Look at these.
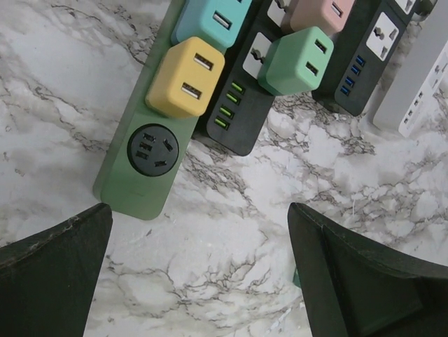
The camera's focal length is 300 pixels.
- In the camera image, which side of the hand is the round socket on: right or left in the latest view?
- left
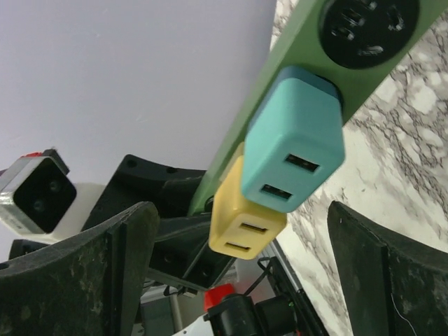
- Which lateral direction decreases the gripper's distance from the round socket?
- right
